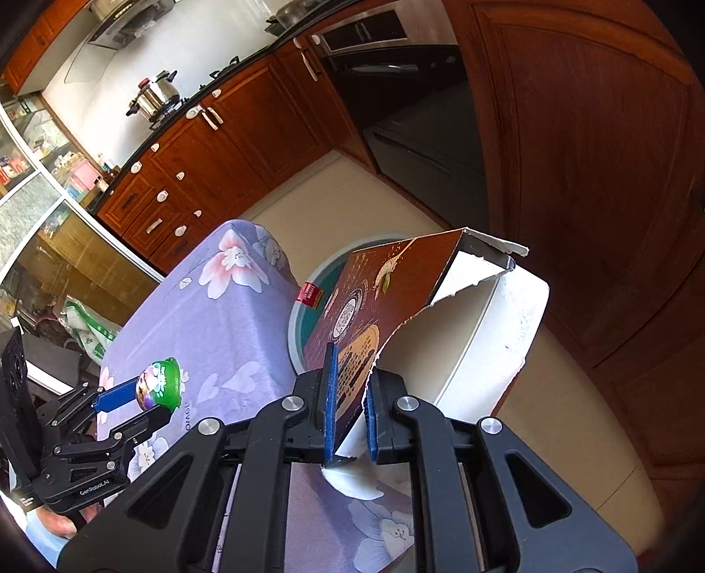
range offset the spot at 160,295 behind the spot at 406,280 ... 38.3 centimeters.
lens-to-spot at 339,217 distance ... 114.1 centimeters.
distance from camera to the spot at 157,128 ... 91.0 centimeters.
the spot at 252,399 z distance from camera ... 25.4 centimeters.
